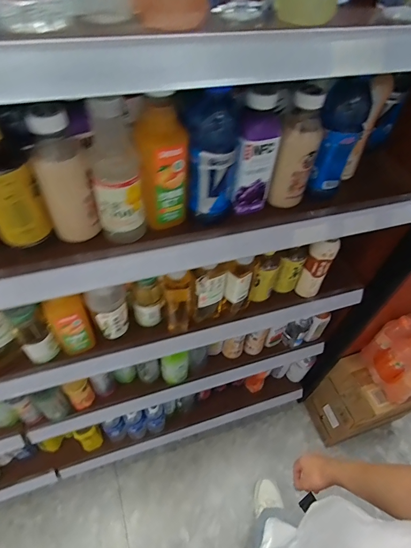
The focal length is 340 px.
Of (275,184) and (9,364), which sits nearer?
(275,184)

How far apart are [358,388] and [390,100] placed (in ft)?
2.874

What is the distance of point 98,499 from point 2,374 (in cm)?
80.7

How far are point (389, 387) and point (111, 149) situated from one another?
102.1 centimetres

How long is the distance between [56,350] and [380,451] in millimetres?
1365

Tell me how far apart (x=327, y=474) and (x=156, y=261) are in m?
0.463

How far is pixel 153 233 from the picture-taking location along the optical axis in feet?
1.751

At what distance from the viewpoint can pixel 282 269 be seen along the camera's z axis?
75.6cm

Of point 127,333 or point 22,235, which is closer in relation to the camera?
point 22,235

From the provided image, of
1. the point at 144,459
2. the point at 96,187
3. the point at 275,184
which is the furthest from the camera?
the point at 144,459

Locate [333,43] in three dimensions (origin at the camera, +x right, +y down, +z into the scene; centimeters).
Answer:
(12.5, -22.5, 33.7)

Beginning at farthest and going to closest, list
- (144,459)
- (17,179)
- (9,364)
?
(144,459) → (9,364) → (17,179)

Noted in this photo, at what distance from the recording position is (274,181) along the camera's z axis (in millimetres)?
544

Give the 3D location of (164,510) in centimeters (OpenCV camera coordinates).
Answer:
(-14.5, 83.4, 121.8)

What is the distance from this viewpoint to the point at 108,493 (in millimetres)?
1236

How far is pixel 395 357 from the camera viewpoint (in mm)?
975

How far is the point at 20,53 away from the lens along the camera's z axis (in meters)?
0.320

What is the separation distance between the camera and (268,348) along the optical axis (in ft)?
3.624

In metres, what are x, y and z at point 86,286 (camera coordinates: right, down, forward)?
(-0.189, 0.019, 0.548)

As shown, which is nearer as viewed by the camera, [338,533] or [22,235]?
[338,533]

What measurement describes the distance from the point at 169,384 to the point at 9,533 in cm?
78.9

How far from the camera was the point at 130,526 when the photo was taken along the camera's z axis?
119.4 cm

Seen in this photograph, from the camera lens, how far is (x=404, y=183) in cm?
71.9
